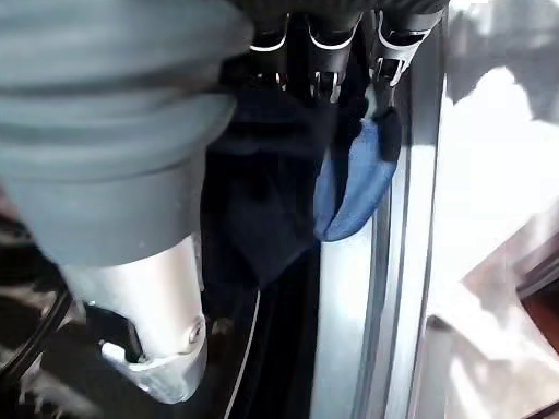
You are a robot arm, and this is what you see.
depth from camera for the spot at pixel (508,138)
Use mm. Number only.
430

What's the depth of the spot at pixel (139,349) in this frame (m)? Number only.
0.080

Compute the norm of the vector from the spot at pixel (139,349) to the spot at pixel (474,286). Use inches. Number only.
20.9

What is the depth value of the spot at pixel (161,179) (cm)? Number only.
6.3

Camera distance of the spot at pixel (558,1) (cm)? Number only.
37.2

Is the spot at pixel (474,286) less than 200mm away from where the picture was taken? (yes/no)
No

